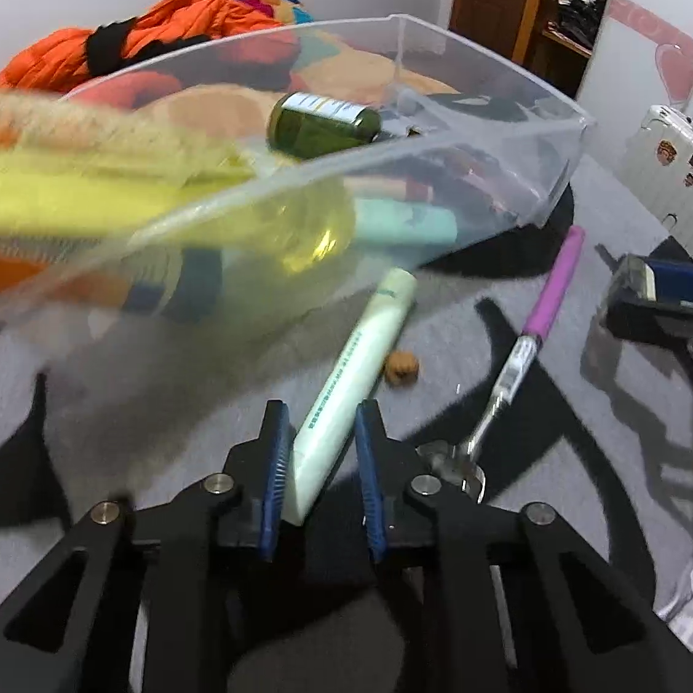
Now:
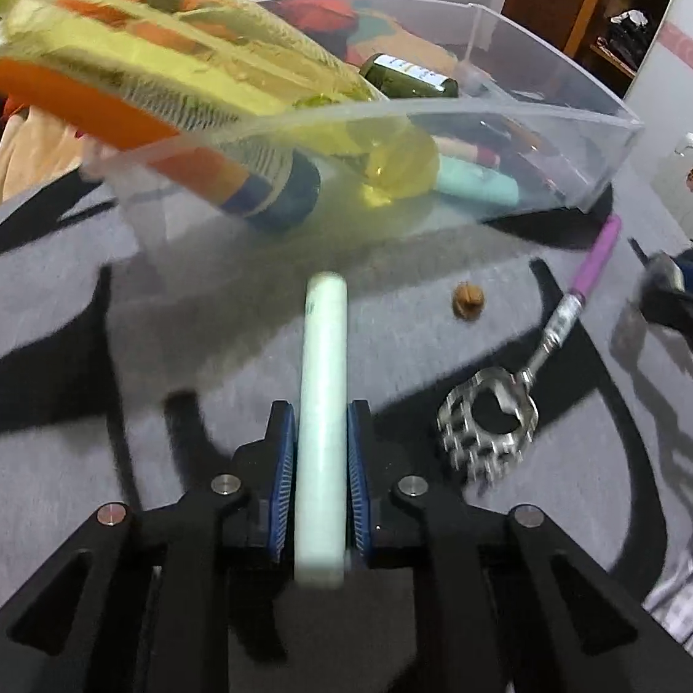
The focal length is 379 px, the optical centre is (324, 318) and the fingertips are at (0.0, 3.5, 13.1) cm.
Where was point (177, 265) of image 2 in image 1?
[98, 371]
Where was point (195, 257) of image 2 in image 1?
[115, 359]
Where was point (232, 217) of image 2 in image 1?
[140, 317]
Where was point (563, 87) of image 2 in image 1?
[508, 88]
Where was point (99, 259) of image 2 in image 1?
[36, 363]
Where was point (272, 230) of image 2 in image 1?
[185, 320]
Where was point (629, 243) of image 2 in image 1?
[596, 251]
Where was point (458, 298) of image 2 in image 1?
[388, 367]
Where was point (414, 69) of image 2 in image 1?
[327, 105]
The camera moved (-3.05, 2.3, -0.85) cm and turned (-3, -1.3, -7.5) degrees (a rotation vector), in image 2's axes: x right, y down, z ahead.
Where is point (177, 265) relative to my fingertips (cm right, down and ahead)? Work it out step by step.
Same point in image 1: (98, 371)
Lens distortion: too large to triangulate
Depth ≈ 13.2 cm
Right of the camera ≈ -5.5 cm
Down from the camera ≈ -1.9 cm
From the fingertips = (right, down, depth) − fingertips = (-5.5, -1.9, 13.2) − (0.0, 3.5, 13.1) = (-5.5, -5.4, 0.1) cm
Between the fingers? no
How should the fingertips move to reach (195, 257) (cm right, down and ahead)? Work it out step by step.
Same point in image 1: (115, 359)
Lens distortion: too large to triangulate
Depth ≈ 13.2 cm
Right of the camera ≈ -4.7 cm
Down from the camera ≈ -2.2 cm
From the fingertips = (right, down, depth) − fingertips = (-4.7, -2.2, 13.2) − (0.0, 3.5, 13.1) = (-4.7, -5.7, 0.1) cm
Between the fingers? no
